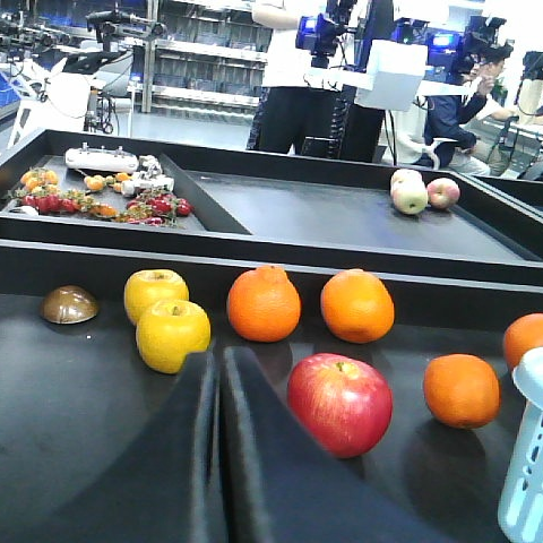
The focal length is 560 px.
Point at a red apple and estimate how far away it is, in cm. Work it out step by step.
Position in the image: (444, 192)
Endpoints: (443, 178), (443, 208)
Size in the image = 208 − 178 = 30 px
Actual size ≈ 7.9 cm
Distance = focal length × actual size ÷ size in the image = 560 × 7.9 ÷ 30 = 147.5 cm
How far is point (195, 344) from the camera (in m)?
0.600
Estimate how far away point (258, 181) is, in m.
1.521
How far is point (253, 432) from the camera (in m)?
0.083
